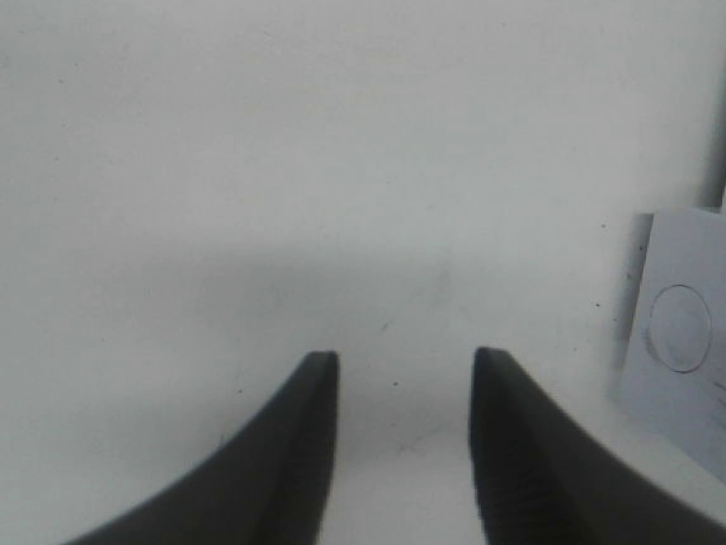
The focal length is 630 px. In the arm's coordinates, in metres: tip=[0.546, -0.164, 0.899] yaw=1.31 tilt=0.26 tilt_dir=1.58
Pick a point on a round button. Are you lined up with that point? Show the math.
Round button: pixel (678, 316)
Where the gripper would land: (309, 203)
Gap right in the picture: about 0.146 m
Gap up in the picture: about -0.045 m
Picture right, in the arm's axes = (cos(yaw), sin(yaw)) = (cos(1.31), sin(1.31)) = (0.258, 0.966)
Picture up, in the arm's axes = (-sin(yaw), cos(yaw)) = (-0.966, 0.258)
Move = gap right * picture right + gap up * picture up = 0.146 * (0.258, 0.966) + (-0.045) * (-0.966, 0.258) = (0.081, 0.129) m
Goal = tip + move = (0.546, -0.164) + (0.081, 0.129) = (0.627, -0.035) m
Length of the move = sqrt(0.081^2 + 0.129^2) = 0.152 m
Lined up (within 0.02 m)? 0.152 >= 0.02, so no
